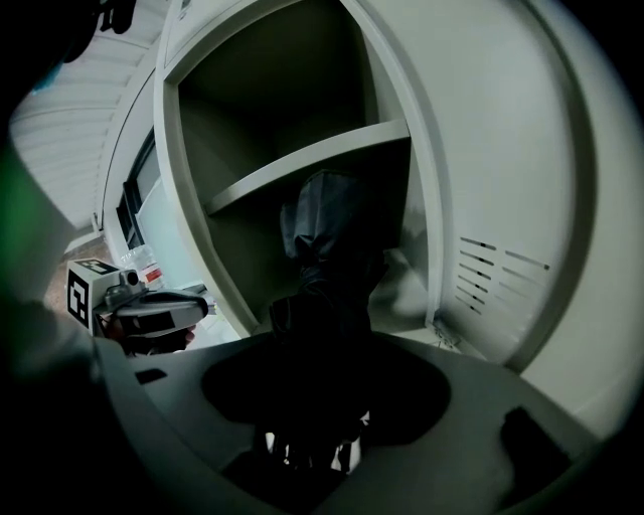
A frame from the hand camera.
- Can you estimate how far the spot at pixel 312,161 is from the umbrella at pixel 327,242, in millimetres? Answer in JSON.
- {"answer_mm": 108}
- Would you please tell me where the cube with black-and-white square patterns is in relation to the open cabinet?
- The patterned cube is outside the open cabinet, to its left.
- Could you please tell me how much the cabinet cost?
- Sorry, the photo can't tell me that.
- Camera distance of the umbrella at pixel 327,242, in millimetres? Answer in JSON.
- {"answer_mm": 92}
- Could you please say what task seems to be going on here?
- It looks like a gripper is putting a dark, folded item into an open cabinet or taking it out.
